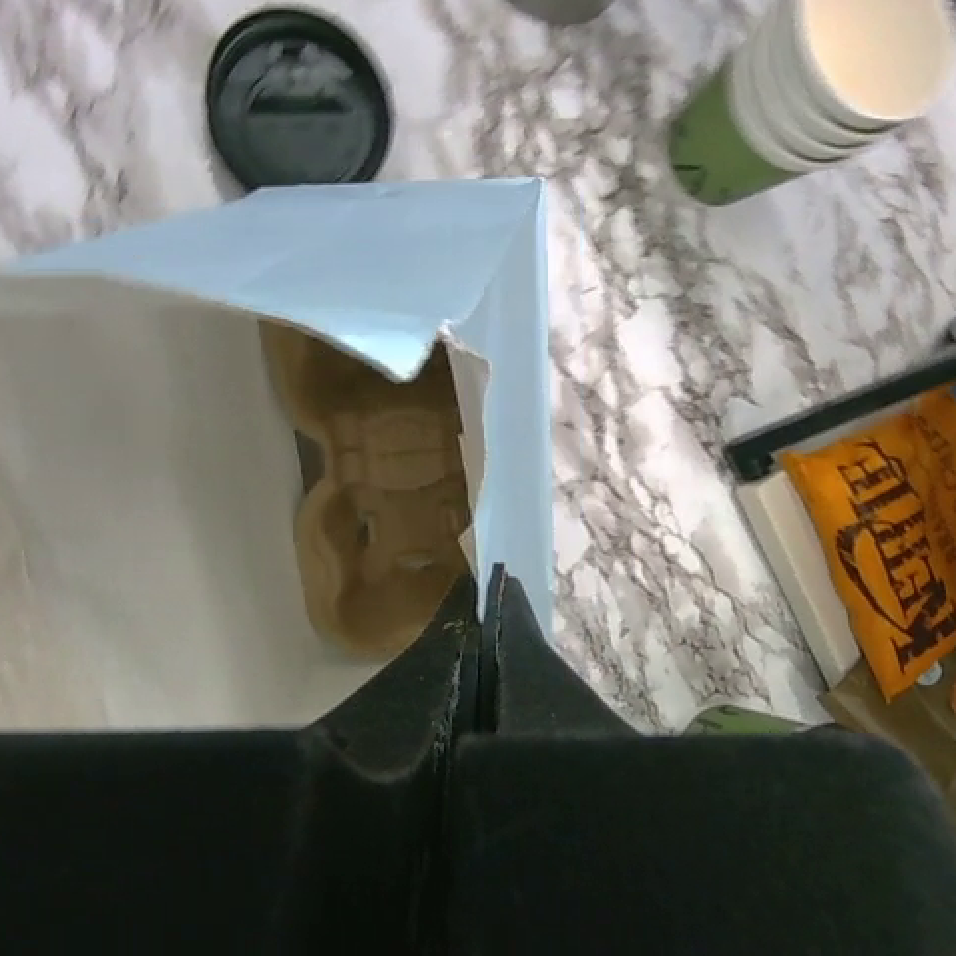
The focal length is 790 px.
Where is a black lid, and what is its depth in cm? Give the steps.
Pixel: (297, 98)
Edge pixels: (207, 102), (386, 91)
Size in the image = √((386 - 207)² + (102 - 91)²) = 179 px
Actual size ≈ 8.8 cm
Depth = focal length · actual size / size in the image = 790 · 8.8 / 179 = 38.8 cm
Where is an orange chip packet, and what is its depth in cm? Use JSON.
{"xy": [921, 502], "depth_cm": 47.8}
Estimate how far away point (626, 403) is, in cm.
48.9
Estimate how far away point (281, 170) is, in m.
0.398
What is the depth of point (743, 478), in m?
0.499
